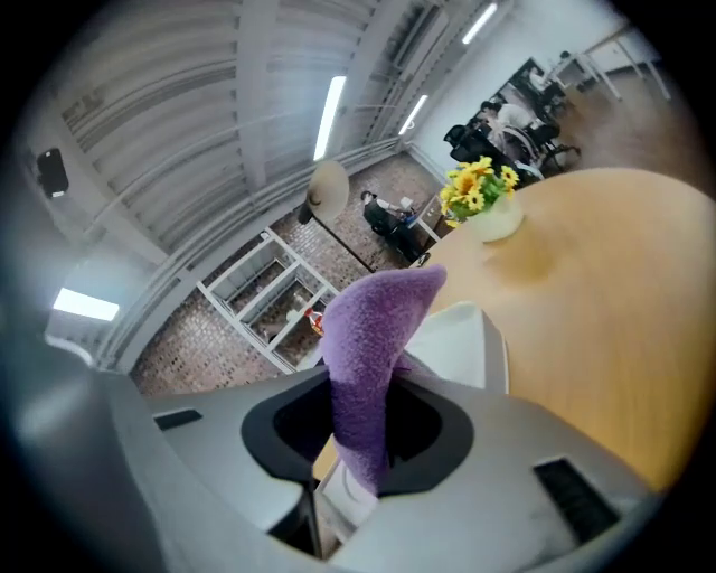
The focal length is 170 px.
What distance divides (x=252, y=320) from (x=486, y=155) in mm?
3289

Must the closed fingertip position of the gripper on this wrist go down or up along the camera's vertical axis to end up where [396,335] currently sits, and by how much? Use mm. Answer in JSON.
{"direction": "up", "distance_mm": 24}

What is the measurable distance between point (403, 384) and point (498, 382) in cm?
13.3

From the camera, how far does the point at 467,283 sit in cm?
33.6

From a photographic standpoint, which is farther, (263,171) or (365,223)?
(365,223)

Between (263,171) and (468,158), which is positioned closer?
(468,158)

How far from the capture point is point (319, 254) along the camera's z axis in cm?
272.0

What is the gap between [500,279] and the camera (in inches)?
10.04

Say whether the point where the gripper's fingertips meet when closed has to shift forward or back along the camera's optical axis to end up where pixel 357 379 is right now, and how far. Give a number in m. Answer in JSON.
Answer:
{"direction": "back", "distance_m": 0.027}

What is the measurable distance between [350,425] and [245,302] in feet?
8.43

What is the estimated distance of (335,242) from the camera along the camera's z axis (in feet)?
9.45

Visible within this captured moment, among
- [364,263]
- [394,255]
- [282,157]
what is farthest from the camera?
[394,255]

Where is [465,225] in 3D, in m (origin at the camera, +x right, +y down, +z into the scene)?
(0.397, -0.215, 0.553)

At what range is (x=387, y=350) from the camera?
0.09m

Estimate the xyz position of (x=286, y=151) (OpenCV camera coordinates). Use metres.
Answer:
(-1.142, -2.077, 2.158)

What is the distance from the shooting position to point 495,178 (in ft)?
0.81

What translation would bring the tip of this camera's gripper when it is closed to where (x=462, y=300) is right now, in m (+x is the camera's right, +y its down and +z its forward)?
(0.216, -0.018, 0.205)

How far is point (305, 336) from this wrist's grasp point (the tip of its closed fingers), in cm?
237.7

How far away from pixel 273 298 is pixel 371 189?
313.8 centimetres

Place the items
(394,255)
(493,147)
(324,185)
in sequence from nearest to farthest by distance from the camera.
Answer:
(324,185), (493,147), (394,255)

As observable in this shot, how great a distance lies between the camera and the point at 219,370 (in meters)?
1.70

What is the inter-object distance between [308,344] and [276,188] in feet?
8.01

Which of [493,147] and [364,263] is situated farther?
[493,147]

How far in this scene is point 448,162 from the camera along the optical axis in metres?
3.92

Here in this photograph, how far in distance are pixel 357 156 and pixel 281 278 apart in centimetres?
329.6

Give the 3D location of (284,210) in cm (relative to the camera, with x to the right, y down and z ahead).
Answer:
(-127.9, -123.9, 264.3)

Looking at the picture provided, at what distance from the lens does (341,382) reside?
8.1 cm
